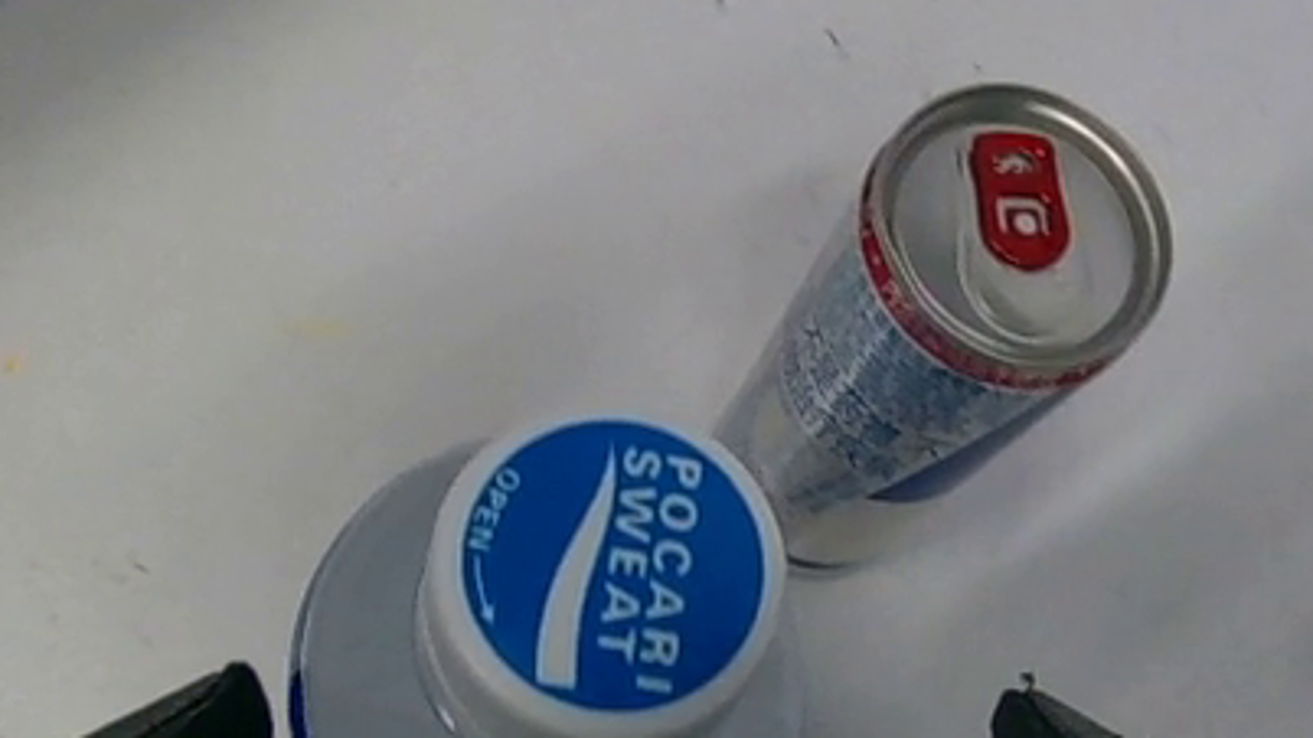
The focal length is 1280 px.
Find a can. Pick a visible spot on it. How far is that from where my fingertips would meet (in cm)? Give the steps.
Where the fingertips would meet: pixel (623, 712), depth ≈ 14.9 cm
Can: pixel (994, 266), depth ≈ 20.4 cm
Ahead = object depth - fingertip depth = 20.4 - 14.9 = 5.5 cm
Right of the fingertips ≈ 5.7 cm
Down from the fingertips ≈ -6.5 cm
Straight-line distance = √(ahead² + right² + down²) = √(5.5² + 5.7² + (-6.5)²) = 10.2 cm
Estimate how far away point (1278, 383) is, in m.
0.367
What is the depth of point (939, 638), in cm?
32.9
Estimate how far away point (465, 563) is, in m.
0.101
